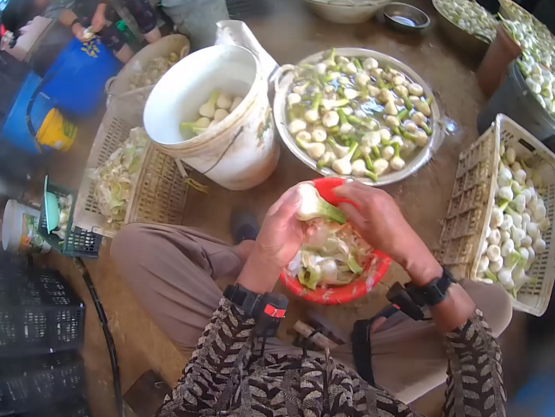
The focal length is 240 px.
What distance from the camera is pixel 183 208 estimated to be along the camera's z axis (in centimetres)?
88.5

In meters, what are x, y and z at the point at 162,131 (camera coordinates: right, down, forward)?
(-0.325, -0.212, 0.600)

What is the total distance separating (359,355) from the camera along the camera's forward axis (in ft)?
1.29

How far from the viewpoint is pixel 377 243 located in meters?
0.29

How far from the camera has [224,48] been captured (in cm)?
55.4

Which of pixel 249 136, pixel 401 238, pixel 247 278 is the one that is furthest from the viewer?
pixel 249 136

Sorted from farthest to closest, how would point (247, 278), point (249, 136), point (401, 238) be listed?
1. point (249, 136)
2. point (247, 278)
3. point (401, 238)

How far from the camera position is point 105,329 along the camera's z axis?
834mm

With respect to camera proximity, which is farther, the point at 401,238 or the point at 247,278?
the point at 247,278

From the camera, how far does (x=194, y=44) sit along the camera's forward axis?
894 millimetres

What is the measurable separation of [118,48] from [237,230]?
4.465 ft

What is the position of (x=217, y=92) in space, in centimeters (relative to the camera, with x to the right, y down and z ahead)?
(-20.2, -37.5, 71.4)

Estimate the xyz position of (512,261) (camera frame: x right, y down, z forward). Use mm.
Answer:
(630, 146, 410)

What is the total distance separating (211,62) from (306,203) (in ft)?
1.71

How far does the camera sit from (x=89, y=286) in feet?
2.90

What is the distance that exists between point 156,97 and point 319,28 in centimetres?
83.6

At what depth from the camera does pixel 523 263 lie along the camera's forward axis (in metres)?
0.39

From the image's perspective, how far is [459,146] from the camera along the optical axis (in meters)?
0.73

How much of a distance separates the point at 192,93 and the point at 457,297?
2.580 ft

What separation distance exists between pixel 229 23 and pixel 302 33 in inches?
18.82

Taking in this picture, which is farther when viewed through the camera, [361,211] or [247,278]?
[247,278]

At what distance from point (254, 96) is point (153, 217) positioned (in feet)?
1.61
